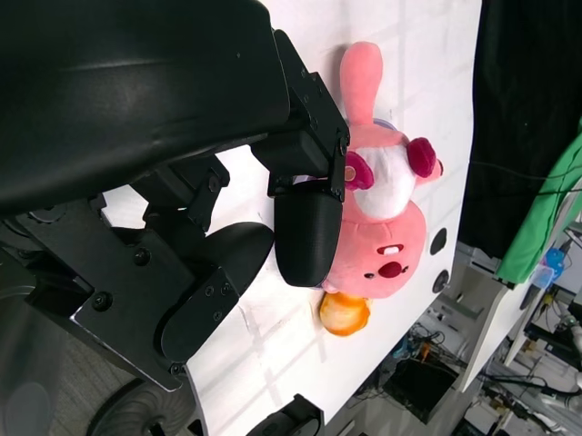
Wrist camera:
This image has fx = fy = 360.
(1) Give me the range from the camera to the spot at [431, 196].
Solution: 23.5 in, roughly.
(2) Give me the range from the camera to the spot at [406, 315].
Solution: Roughly 29.5 in from the viewpoint.
(3) depth of the spot at [171, 87]
Solution: Maybe 2.5 in.
(4) Between the spot at [265, 19] and the spot at [253, 353], what's the distance?
Solution: Around 15.6 in.
